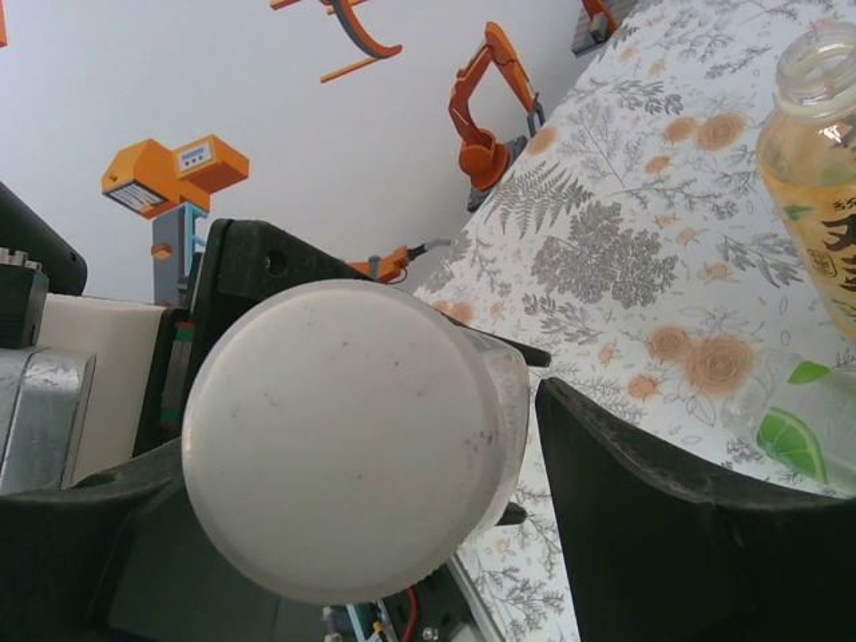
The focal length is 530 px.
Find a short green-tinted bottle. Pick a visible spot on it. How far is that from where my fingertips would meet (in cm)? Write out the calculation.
Where the fingertips would meet: pixel (424, 386), depth ≈ 14.9 cm
Short green-tinted bottle: pixel (797, 428), depth ≈ 27.0 cm
Forward = object depth - fingertip depth = 27.0 - 14.9 = 12.1 cm
Right of the fingertips ≈ 19.2 cm
Down from the fingertips ≈ 3.8 cm
Distance = sqrt(forward^2 + right^2 + down^2) = sqrt(12.1^2 + 19.2^2 + 3.8^2) = 23.0 cm
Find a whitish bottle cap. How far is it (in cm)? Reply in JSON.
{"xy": [341, 443], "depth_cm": 6.4}
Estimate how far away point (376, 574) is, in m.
0.061
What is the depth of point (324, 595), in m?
0.062
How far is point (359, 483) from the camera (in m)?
0.063
